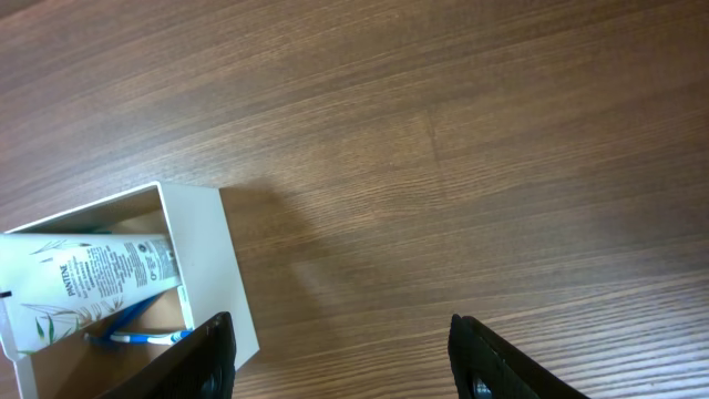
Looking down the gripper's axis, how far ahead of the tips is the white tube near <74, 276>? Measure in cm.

12.4 cm more.

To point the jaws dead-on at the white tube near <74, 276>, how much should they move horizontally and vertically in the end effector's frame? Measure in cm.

The gripper should go 18.7 cm left and 7.7 cm down.

